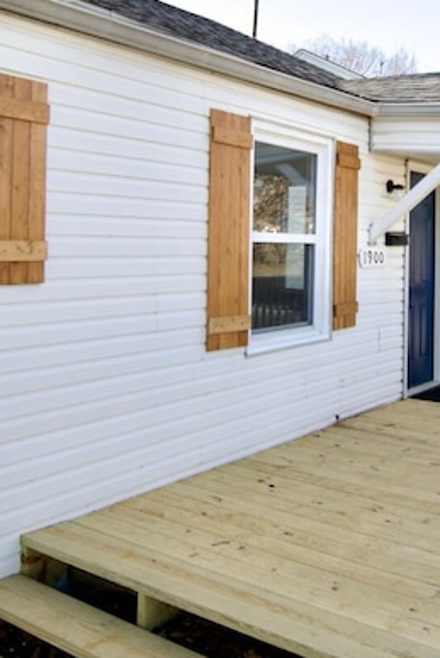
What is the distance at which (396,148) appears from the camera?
5.71 m

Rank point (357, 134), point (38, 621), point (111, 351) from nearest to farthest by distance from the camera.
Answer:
1. point (38, 621)
2. point (111, 351)
3. point (357, 134)

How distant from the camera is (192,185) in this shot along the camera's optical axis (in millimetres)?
4268

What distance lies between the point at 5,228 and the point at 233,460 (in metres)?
2.25

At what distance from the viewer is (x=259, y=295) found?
5.11 m

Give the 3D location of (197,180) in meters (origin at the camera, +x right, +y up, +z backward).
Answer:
(-0.12, 0.93, -4.29)

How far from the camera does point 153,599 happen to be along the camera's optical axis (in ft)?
10.1

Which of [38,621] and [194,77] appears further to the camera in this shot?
[194,77]

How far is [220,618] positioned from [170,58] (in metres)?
2.88

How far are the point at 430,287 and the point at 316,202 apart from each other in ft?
7.63

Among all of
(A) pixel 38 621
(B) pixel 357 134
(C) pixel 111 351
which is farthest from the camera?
(B) pixel 357 134

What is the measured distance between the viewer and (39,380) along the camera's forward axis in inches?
143

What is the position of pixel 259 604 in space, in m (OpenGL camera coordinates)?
(0.17, -1.02, -2.85)

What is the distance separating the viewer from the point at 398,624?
2.67 metres

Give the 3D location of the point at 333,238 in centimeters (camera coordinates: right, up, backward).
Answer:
(92, 74, -548)

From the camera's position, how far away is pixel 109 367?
395 cm

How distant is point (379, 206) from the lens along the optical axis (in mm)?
6038

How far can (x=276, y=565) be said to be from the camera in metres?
3.21

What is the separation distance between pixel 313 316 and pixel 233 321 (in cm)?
117

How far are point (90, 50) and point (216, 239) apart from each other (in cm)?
139

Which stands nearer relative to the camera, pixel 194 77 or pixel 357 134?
pixel 194 77

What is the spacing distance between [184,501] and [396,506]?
1.16 meters

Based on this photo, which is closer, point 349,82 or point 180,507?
point 180,507
